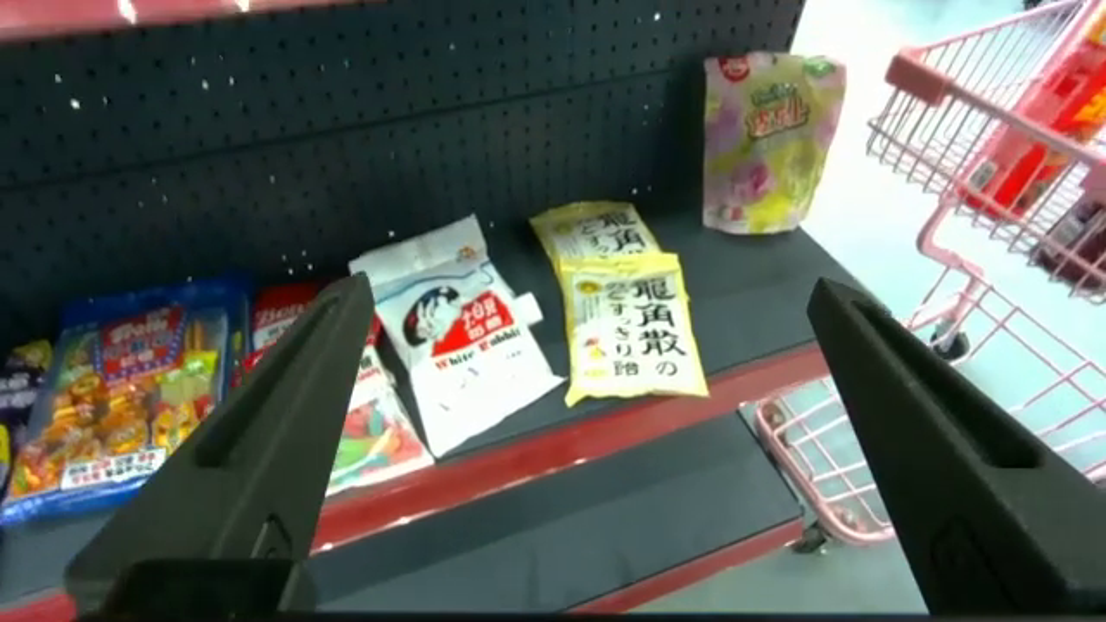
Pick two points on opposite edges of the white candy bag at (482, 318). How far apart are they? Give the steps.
True size ≈ 14.2 cm
Edges: (401, 355), (531, 297)
Size in the image = √((531 - 401)² + (355 - 297)²) = 142 px
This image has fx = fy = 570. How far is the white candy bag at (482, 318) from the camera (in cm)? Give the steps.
Depth = focal length · true size / size in the image = 570 · 14.2 / 142 = 57.0 cm
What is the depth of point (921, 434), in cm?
8.9
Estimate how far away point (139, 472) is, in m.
0.448
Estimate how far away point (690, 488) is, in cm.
90.3
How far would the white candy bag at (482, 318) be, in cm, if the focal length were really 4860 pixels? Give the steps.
Depth = focal length · true size / size in the image = 4860 · 14.2 / 142 = 486.0 cm
